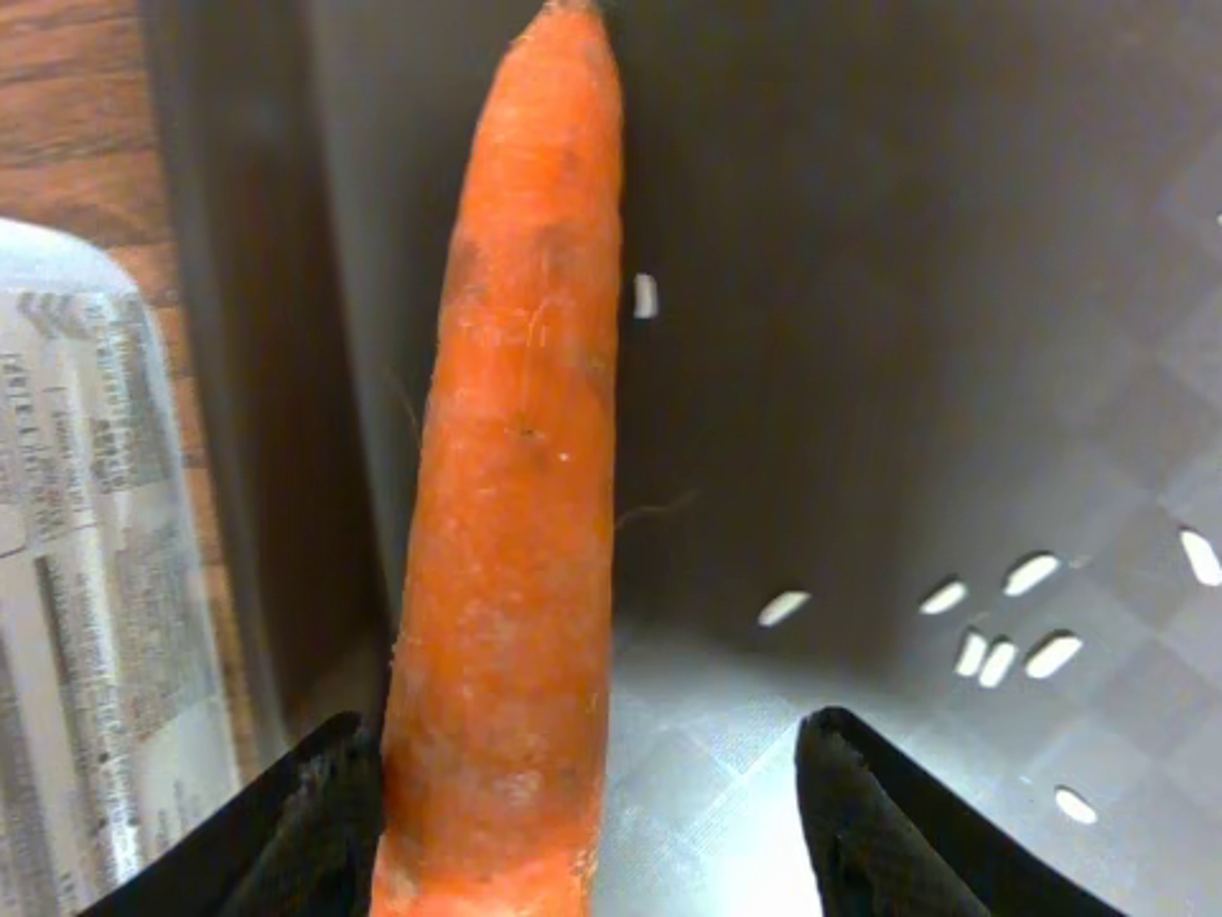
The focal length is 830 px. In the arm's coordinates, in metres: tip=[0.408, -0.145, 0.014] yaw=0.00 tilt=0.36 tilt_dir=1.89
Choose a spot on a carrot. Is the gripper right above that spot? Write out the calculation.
Carrot: at (497, 699)
Spot straight below the gripper: (582, 751)
Error right in the image ~ -0.008 m
Error up in the image ~ 0.010 m
Image right, in the arm's axes = (cos(yaw), sin(yaw)) = (cos(0.00), sin(0.00)) = (1.000, 0.000)
Image up, in the arm's axes = (-sin(yaw), cos(yaw)) = (0.000, 1.000)
Move = error right * image right + error up * image up = -0.008 * (1.000, 0.000) + 0.010 * (0.000, 1.000) = (-0.008, 0.010) m
New position = tip + move = (0.408, -0.145) + (-0.008, 0.010) = (0.400, -0.135) m
Distance to move = sqrt((-0.008)**2 + 0.010**2) = 0.013 m
Lined up (within 0.02 m)? 0.013 < 0.02, so yes
